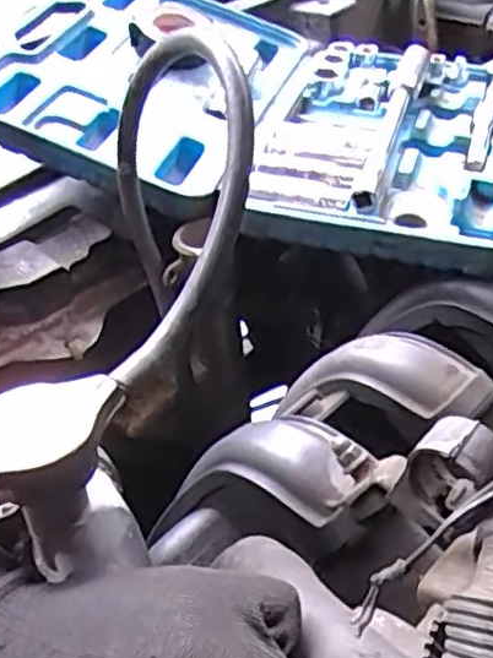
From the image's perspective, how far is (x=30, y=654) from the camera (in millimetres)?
206

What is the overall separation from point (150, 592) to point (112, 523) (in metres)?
0.052

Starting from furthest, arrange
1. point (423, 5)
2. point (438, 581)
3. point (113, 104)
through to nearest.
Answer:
1. point (423, 5)
2. point (113, 104)
3. point (438, 581)

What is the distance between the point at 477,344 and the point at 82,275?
0.244 metres

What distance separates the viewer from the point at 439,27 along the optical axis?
70.1 cm

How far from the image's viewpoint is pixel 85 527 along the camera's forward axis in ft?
0.923

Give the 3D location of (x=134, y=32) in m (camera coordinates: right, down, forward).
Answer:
(-0.082, -0.216, 0.565)

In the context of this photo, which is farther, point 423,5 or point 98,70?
point 423,5

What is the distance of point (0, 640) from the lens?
212mm

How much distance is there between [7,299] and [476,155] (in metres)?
0.309

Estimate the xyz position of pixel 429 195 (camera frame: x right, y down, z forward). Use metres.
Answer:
(0.113, -0.082, 0.477)

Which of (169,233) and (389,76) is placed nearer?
(169,233)

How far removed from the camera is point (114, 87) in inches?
21.25

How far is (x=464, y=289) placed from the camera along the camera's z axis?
0.444 m

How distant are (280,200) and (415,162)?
0.355ft

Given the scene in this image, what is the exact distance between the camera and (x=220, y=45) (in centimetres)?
33.9

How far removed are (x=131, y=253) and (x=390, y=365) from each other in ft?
0.626

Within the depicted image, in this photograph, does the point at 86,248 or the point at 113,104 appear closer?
the point at 86,248

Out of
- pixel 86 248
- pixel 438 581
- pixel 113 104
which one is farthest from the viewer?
pixel 113 104

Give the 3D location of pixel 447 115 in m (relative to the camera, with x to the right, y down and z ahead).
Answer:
(0.145, -0.154, 0.559)

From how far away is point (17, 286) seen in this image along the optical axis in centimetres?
45.3

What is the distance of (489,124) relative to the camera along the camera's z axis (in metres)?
0.531

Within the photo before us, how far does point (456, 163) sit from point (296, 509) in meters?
0.273
